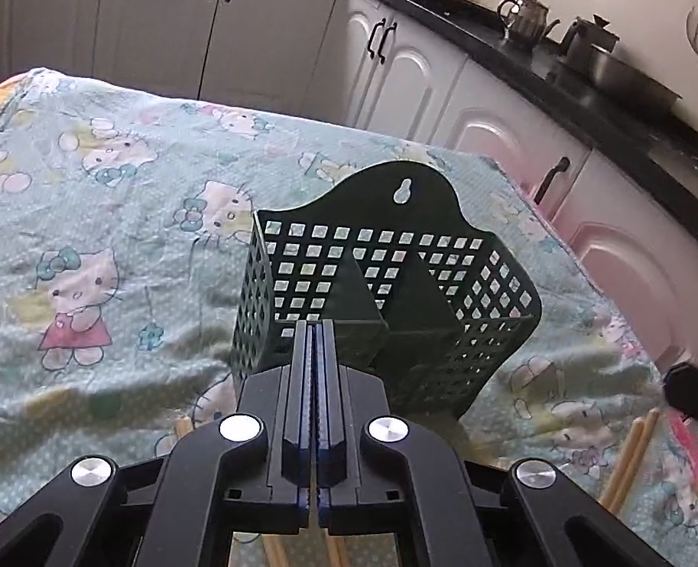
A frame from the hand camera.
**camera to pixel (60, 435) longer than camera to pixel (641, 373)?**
no

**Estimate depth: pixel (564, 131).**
approximately 68.1 cm

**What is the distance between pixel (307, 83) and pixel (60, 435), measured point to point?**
approximately 165.4 cm

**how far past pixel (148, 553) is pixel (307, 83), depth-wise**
approximately 159.8 cm

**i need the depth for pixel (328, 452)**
approximately 7.8 cm

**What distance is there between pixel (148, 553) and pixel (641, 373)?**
approximately 51.5 cm

